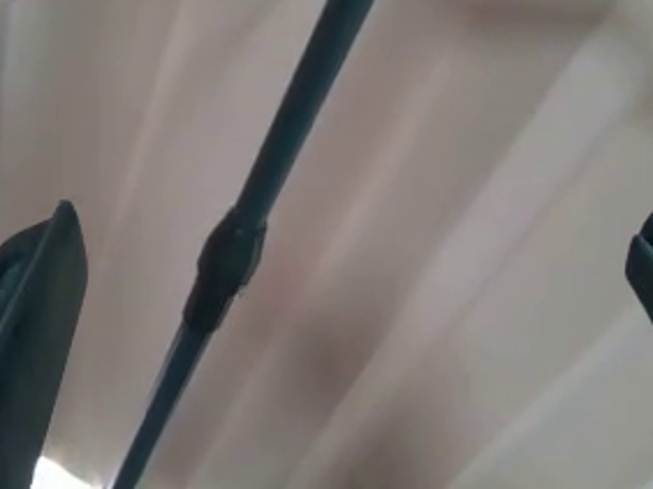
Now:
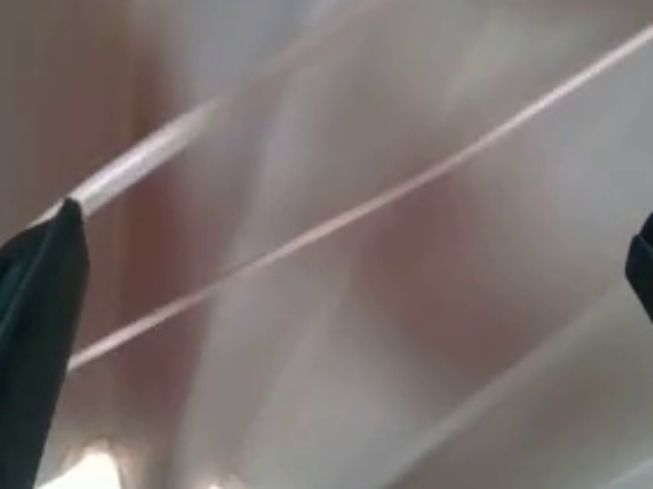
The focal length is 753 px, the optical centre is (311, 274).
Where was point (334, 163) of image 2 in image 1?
[96, 60]
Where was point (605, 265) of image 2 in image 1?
[332, 180]
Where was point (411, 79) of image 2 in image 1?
out of view
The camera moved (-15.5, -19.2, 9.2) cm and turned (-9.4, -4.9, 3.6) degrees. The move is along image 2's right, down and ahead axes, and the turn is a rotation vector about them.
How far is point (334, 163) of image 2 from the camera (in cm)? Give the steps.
In image 1: (96, 60)
Lens distortion: small
With the camera's turn undone = (96, 60) rotated by (9.4, 4.9, -3.6) degrees = (136, -62)
Disparity in y = -62 − 163 = -225 px
Pixels from centre = -62 − 274 = -336 px
Depth = (focal length × move down − pixels from centre × move ahead) / disparity = (753 × (-19.2) − (-336) × 9.2) / (-225) = (-14457.6 − (-3091.2)) / (-225) = -11366.4 / (-225) = 50.5 cm
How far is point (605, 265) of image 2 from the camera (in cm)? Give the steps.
In image 1: (332, 180)
Lens distortion: small
With the camera's turn undone = (332, 180) rotated by (9.4, 4.9, -3.6) degrees = (389, 47)
Disparity in y = 47 − 265 = -218 px
Pixels from centre = 47 − 274 = -227 px
Depth = (focal length × move down − pixels from centre × move ahead) / disparity = (753 × (-19.2) − (-227) × 9.2) / (-218) = (-14457.6 − (-2088.4)) / (-218) = -12369.2 / (-218) = 56.7 cm
